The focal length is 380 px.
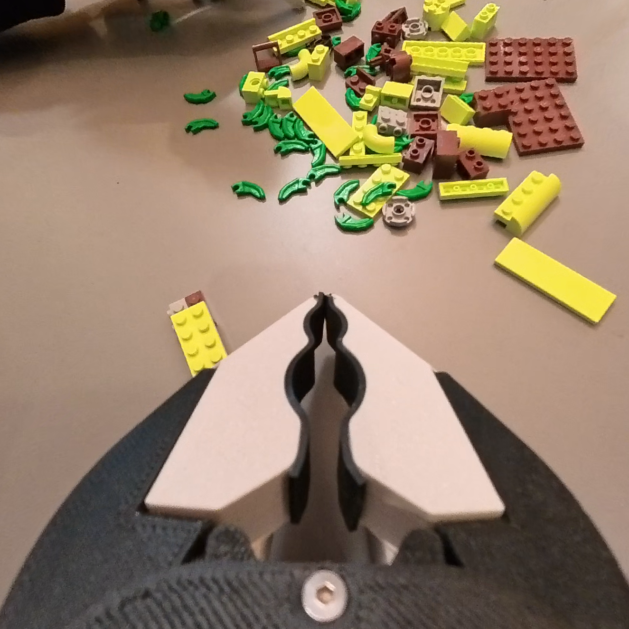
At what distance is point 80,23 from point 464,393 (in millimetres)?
365

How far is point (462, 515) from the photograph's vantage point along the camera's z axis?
0.200 ft

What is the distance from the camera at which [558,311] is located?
0.528ft

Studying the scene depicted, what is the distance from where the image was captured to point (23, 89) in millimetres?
267

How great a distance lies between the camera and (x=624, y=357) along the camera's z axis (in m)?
0.149

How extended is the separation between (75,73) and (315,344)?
0.271 m

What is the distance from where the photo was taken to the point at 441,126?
0.211 metres

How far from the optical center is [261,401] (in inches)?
3.34

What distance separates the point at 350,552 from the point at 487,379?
8.5cm

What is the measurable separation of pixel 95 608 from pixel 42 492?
0.140 metres

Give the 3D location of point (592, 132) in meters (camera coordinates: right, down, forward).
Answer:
(0.146, -0.093, 0.198)

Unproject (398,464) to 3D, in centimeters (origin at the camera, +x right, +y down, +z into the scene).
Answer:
(1.6, 2.9, 7.0)

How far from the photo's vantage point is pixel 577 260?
0.169m

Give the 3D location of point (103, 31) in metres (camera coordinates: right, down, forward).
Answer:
(-0.146, -0.197, 0.285)

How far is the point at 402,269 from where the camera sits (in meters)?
0.179

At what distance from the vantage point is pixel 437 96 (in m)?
0.214
